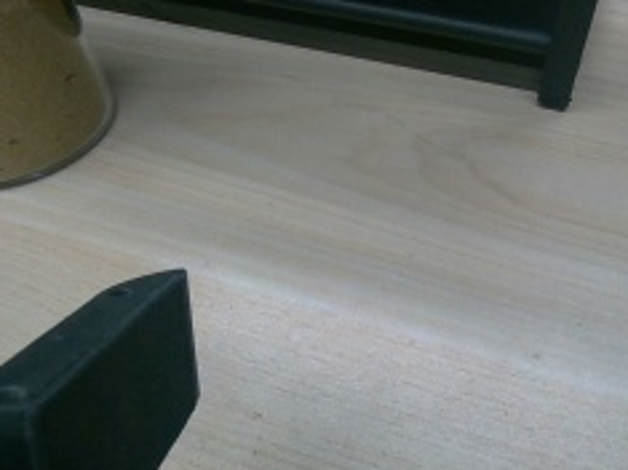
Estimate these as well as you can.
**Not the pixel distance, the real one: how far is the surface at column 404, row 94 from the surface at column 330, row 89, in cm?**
3.1

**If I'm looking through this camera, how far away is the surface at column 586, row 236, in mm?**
178

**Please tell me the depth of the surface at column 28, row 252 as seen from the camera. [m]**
0.203

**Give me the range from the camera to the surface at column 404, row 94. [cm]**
23.8

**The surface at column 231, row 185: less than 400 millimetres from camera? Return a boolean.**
True

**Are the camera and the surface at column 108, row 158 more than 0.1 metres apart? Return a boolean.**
True

